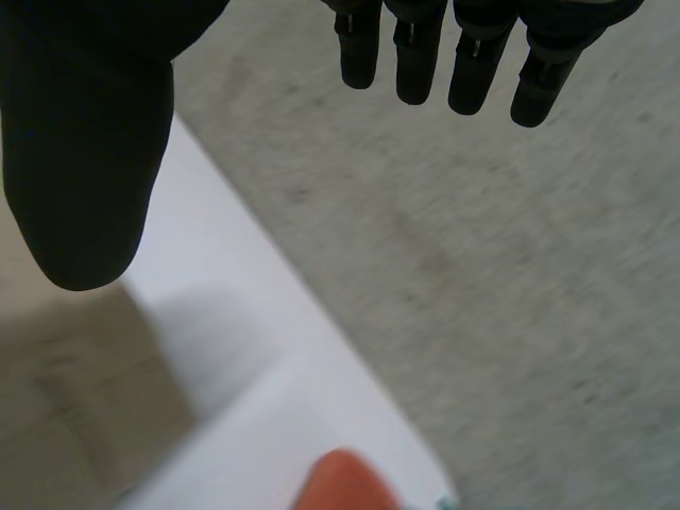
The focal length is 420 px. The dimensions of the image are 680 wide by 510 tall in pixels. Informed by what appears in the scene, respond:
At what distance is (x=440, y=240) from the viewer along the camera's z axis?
535 mm

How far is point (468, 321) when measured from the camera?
539mm

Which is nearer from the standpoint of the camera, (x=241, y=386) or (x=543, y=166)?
(x=241, y=386)

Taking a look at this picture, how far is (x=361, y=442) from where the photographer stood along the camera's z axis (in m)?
0.423

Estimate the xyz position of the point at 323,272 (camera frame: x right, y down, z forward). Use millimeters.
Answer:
(-17, 29, 574)

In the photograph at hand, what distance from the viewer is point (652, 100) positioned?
1.520 ft

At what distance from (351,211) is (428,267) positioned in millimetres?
124

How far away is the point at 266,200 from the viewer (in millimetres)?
580

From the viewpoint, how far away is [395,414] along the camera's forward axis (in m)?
0.551

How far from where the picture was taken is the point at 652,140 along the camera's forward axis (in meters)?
0.468

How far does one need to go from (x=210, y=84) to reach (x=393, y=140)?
267 mm

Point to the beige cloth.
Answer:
(65, 383)

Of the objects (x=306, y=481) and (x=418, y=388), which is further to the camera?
(x=418, y=388)

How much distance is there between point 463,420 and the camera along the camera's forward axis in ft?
1.823

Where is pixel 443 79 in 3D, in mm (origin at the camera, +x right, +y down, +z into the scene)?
(131, -211, 510)

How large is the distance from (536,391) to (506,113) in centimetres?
34.9

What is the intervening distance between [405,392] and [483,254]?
214 millimetres

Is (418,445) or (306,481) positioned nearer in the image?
(306,481)
